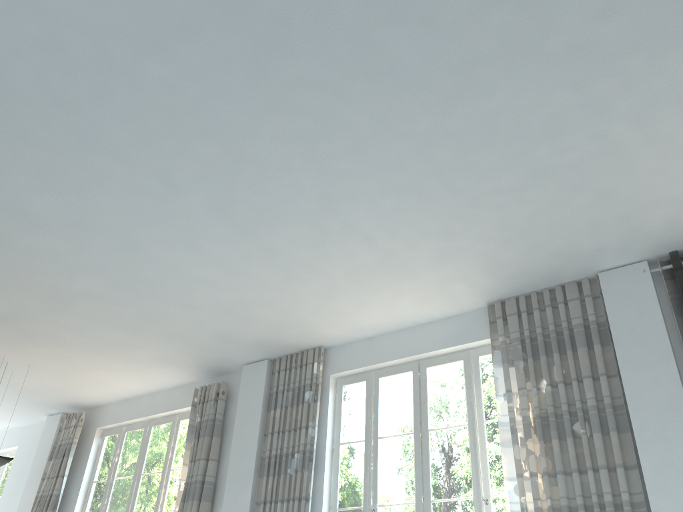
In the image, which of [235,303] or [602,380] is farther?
[235,303]

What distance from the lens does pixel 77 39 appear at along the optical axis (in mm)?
3204

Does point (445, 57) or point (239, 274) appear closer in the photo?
point (445, 57)

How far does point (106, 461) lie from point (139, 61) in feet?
20.4

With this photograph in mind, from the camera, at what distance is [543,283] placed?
5.07 m

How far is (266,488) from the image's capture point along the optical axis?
19.2 ft

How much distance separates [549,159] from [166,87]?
95.2 inches

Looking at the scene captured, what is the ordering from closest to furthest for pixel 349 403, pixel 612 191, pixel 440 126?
1. pixel 440 126
2. pixel 612 191
3. pixel 349 403

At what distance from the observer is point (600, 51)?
312cm

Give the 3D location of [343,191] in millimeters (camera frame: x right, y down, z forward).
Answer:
(12, -511, 4168)

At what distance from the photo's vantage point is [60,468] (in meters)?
7.91

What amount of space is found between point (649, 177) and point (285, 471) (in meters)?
4.14

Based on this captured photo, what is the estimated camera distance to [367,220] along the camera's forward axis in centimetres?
444

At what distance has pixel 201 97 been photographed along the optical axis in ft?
11.5

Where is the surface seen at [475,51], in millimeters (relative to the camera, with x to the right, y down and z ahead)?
(717, -1131, 3156)

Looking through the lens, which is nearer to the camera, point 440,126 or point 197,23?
point 197,23

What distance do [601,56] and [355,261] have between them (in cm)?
243

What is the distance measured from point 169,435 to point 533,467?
465 centimetres

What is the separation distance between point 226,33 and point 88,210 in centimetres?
206

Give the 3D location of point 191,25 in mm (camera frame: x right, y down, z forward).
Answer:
(-785, -1248, 3101)

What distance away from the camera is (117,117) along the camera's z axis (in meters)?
3.68

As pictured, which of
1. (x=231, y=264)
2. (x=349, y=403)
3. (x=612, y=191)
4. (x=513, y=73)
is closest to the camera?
(x=513, y=73)

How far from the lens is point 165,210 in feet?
14.6
